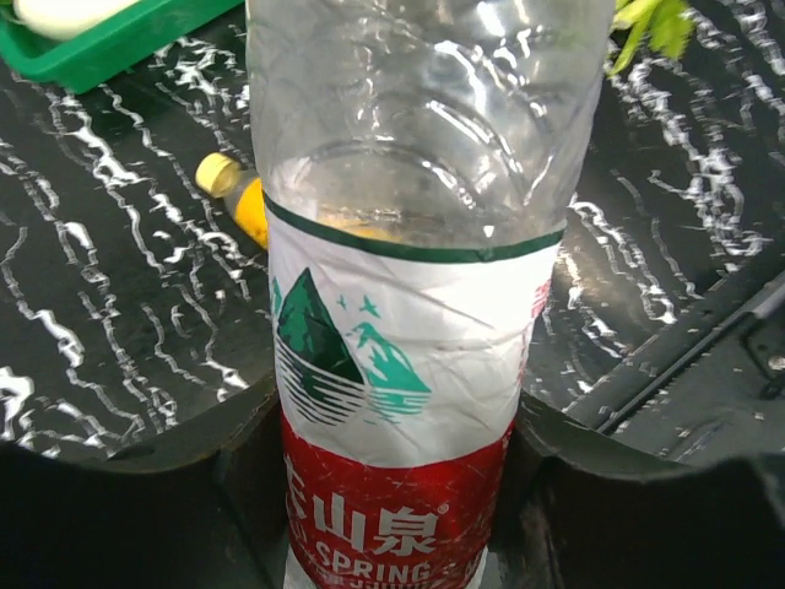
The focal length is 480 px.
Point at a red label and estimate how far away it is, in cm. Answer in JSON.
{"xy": [372, 528], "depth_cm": 8.4}
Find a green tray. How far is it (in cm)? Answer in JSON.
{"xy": [82, 61], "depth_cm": 34.4}
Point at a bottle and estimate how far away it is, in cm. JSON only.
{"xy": [426, 123], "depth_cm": 6.4}
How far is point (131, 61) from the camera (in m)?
0.390
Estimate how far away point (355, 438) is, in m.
0.077
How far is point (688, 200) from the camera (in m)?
0.457
